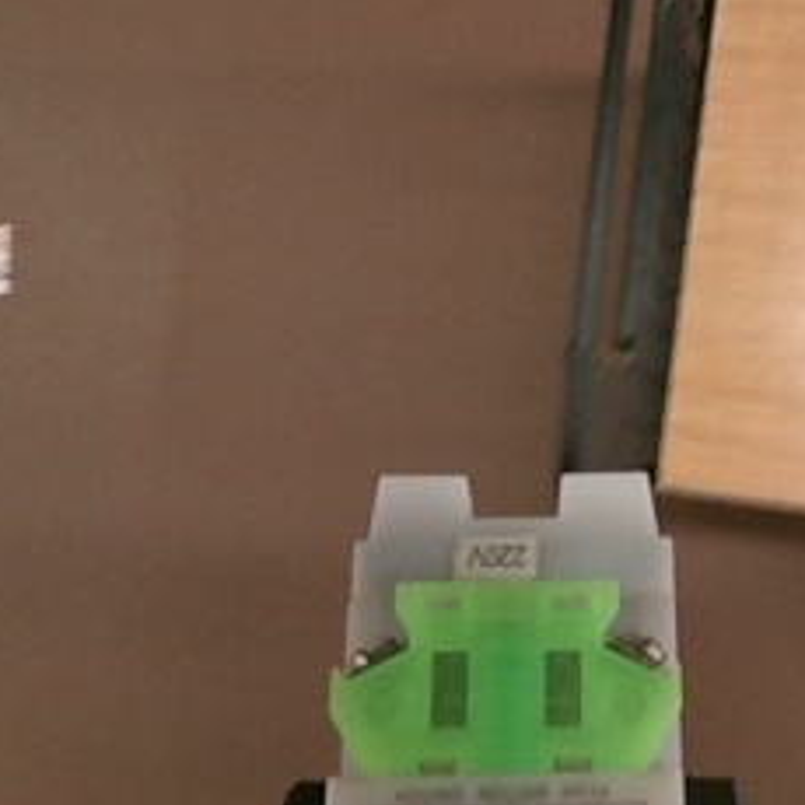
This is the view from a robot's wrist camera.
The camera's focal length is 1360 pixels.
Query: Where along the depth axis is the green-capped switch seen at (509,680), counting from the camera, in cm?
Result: 14.2 cm
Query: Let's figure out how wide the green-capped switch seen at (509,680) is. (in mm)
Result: 20 mm
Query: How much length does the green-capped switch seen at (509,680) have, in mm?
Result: 36 mm
